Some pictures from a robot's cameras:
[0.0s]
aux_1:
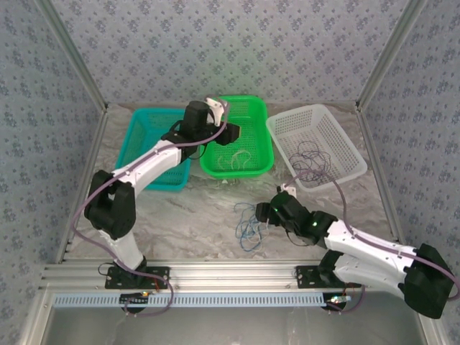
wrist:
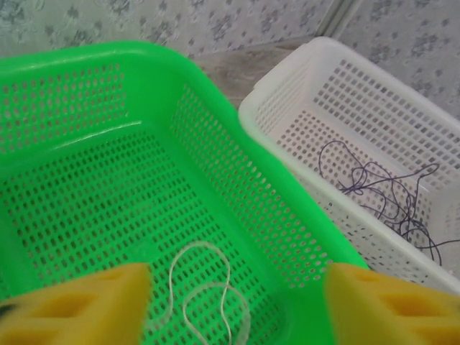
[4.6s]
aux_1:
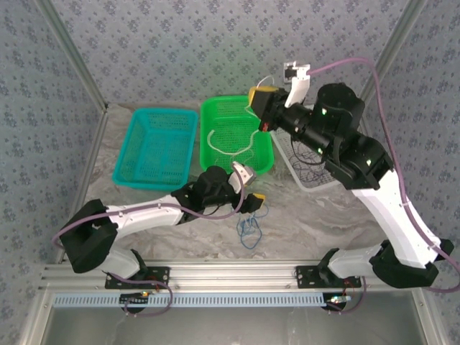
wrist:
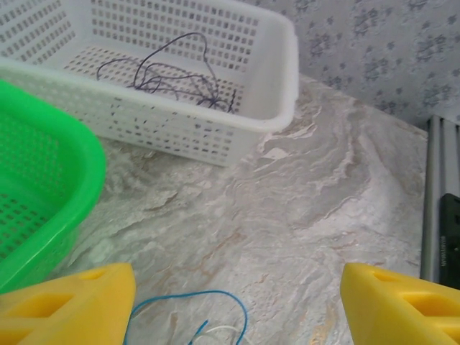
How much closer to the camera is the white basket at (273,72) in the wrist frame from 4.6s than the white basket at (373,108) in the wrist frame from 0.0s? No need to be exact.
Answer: 9 centimeters
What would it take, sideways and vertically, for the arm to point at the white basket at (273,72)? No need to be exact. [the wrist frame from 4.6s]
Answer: 4 centimeters to the right, then 3 centimeters up
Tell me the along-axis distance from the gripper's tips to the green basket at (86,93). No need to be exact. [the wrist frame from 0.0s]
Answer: around 23 centimeters
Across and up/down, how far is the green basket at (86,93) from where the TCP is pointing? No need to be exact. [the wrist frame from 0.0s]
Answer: 16 centimeters to the left, then 2 centimeters up
